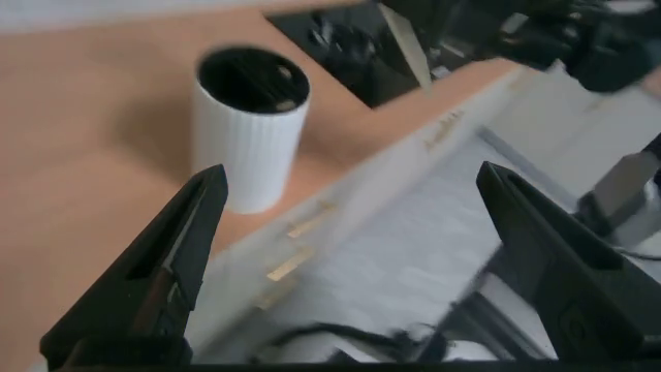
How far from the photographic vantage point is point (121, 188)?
479 mm

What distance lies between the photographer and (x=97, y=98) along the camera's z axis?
22.20 inches

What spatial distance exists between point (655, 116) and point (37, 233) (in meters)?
2.426

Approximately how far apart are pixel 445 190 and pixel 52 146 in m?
1.746

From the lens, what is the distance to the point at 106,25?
685 millimetres

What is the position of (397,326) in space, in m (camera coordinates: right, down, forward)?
(0.270, 0.548, 1.344)

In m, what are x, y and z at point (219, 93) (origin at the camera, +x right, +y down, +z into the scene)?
(-0.125, -0.109, 0.381)

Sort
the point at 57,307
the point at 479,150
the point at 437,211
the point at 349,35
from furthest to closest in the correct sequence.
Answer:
1. the point at 479,150
2. the point at 437,211
3. the point at 349,35
4. the point at 57,307

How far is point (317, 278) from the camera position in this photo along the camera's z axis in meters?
1.342

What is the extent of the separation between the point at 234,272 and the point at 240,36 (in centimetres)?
55.0

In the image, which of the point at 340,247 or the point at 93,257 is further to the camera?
the point at 340,247

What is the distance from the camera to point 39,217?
0.423 m

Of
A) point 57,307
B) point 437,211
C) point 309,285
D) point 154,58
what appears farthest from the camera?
point 437,211

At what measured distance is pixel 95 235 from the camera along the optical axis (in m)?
0.430

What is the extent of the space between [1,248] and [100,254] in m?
0.102

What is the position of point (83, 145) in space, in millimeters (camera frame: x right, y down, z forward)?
(-373, -67, 502)

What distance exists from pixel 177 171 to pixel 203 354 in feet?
2.629

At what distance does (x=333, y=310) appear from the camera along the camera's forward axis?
50.87 inches

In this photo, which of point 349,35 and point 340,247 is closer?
point 349,35

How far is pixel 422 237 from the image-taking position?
1.639 metres

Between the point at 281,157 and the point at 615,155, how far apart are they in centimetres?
217.1

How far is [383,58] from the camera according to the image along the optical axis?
3.124ft

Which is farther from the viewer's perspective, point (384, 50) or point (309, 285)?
point (309, 285)
